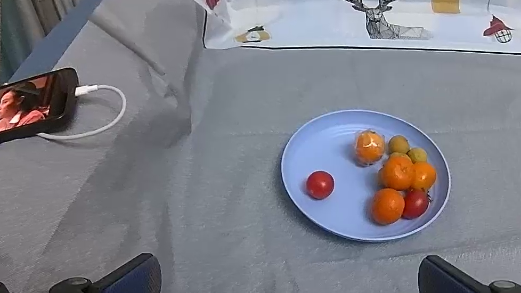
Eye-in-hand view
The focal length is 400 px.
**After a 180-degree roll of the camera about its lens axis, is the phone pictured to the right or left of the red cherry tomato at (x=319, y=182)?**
Right.

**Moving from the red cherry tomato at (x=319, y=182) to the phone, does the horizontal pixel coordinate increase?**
No.

